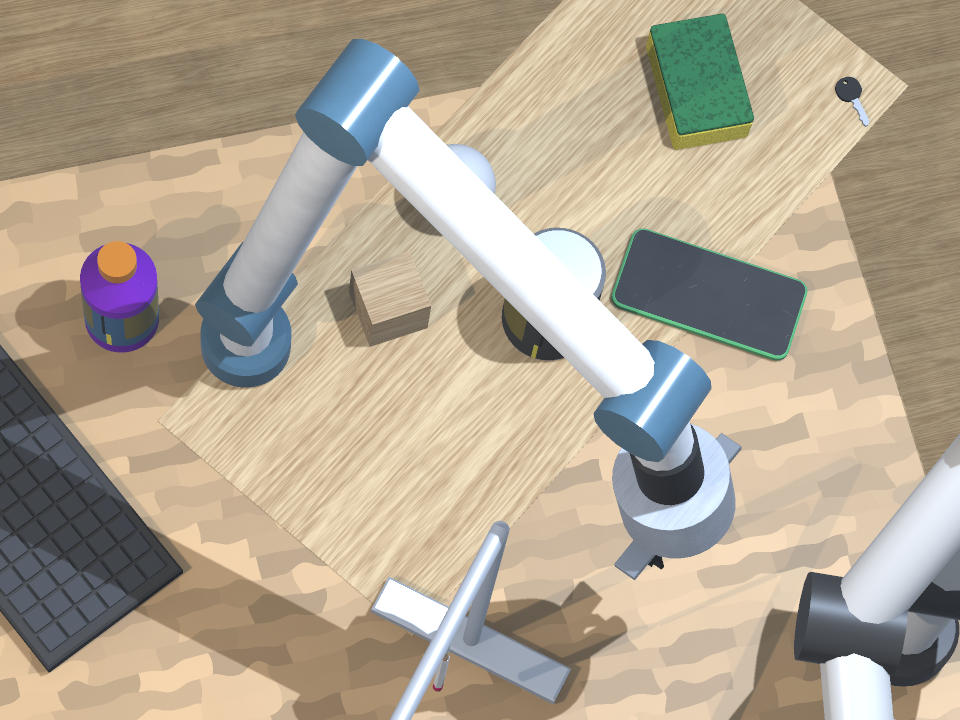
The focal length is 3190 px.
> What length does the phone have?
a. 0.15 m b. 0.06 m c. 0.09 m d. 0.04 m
a.
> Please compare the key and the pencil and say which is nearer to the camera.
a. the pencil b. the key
a.
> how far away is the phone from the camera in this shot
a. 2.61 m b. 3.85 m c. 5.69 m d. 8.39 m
a.
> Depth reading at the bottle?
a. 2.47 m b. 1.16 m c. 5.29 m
a.
